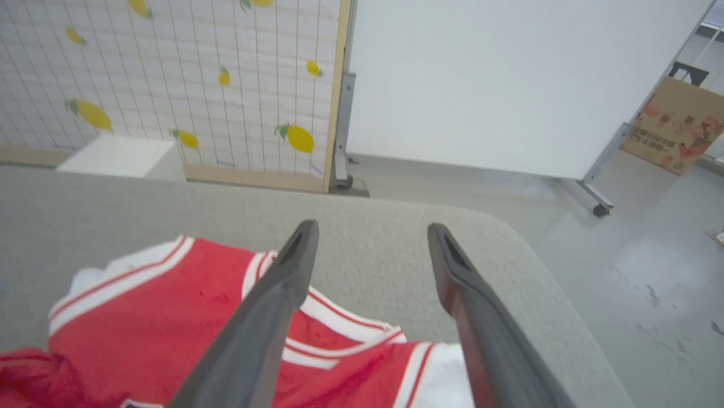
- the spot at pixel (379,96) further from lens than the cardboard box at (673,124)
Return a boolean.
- False
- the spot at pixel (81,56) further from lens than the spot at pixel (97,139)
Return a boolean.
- False
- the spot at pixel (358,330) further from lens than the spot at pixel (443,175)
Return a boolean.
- False
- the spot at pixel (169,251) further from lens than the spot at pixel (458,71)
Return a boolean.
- False
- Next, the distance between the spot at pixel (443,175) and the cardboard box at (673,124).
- 1601 millimeters
